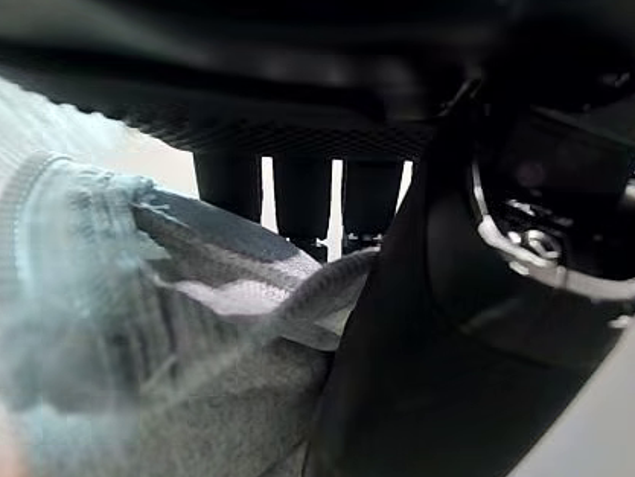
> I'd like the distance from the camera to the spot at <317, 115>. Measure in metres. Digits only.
0.066
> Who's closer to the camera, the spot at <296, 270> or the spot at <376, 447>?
spot at <376, 447>
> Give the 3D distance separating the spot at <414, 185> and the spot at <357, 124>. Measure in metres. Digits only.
0.014
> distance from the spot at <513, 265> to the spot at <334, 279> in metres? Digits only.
0.043
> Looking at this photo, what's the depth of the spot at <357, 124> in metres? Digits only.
0.068
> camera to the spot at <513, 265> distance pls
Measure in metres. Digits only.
0.050
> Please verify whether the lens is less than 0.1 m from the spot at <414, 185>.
Yes
